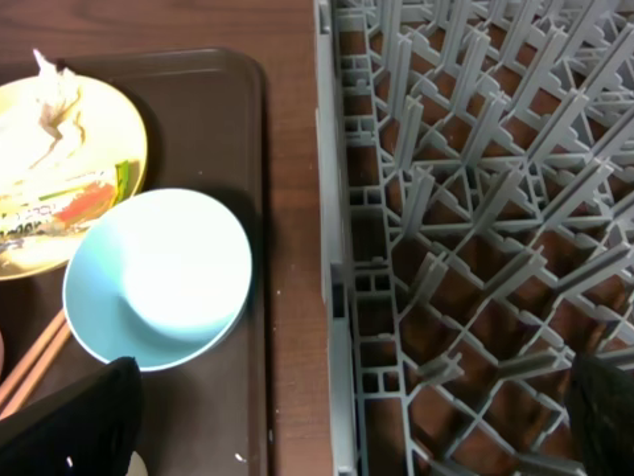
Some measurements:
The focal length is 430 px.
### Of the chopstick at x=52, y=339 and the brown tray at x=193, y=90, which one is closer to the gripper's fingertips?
chopstick

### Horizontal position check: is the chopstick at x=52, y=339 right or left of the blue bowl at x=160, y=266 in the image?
left

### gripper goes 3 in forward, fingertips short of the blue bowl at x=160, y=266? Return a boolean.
true

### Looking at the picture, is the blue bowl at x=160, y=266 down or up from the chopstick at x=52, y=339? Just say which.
up

